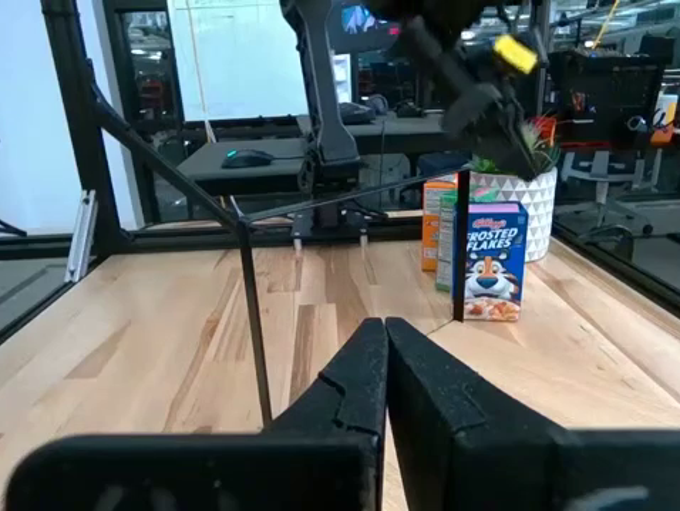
How far is the blue cereal box at column 498, row 219 laterally from where the fingertips are?
A) 144 millimeters to the right B) 144 millimeters to the left
Answer: A)
would 200 millimeters of forward travel leave the gripper short of the blue cereal box at column 498, row 219
A) No B) Yes
Answer: B)
